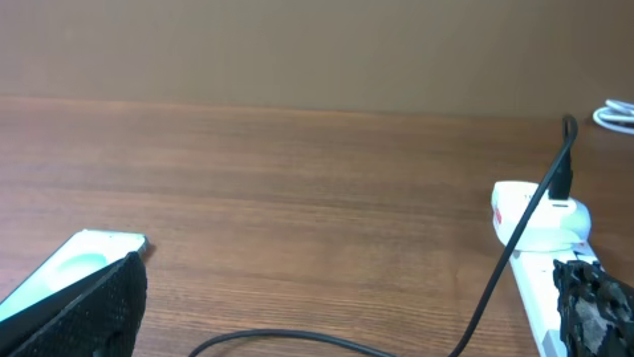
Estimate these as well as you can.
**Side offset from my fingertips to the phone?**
218 millimeters to the left.

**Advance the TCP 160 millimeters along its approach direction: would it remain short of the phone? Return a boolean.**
true

